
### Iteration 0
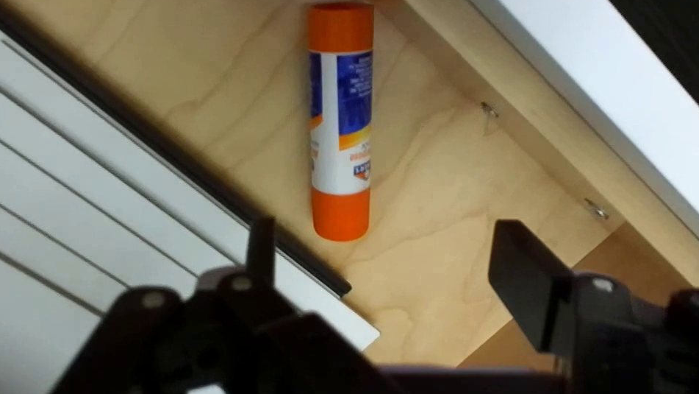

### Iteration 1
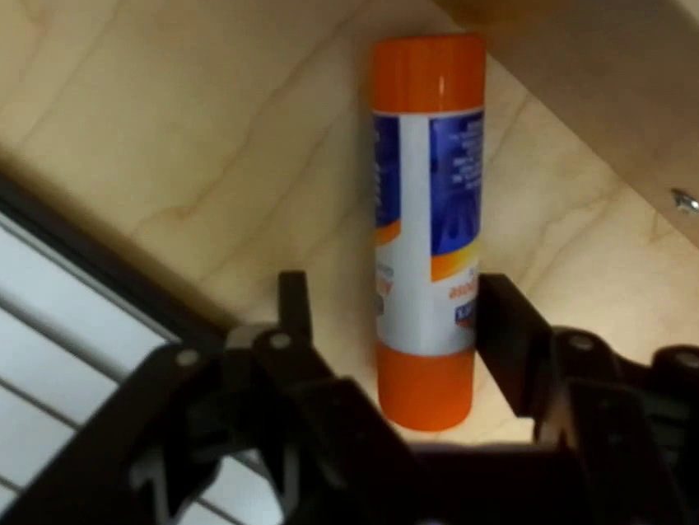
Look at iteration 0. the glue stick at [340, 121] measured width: 2.6 cm
